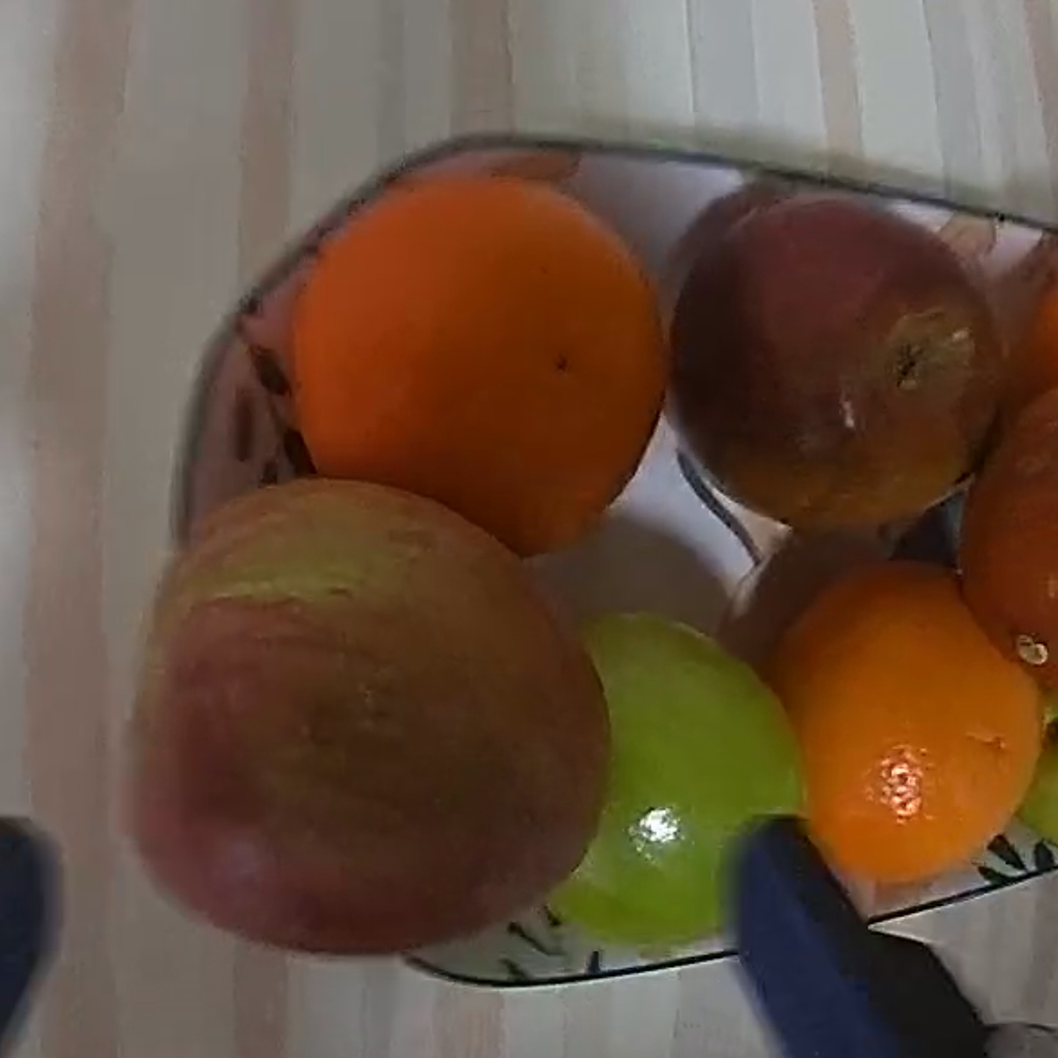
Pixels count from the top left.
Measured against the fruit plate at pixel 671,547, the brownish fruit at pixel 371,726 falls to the left in the image.
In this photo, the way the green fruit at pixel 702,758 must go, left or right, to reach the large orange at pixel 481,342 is left.
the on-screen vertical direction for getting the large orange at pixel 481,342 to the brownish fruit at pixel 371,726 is down
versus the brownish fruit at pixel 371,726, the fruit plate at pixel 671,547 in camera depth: farther
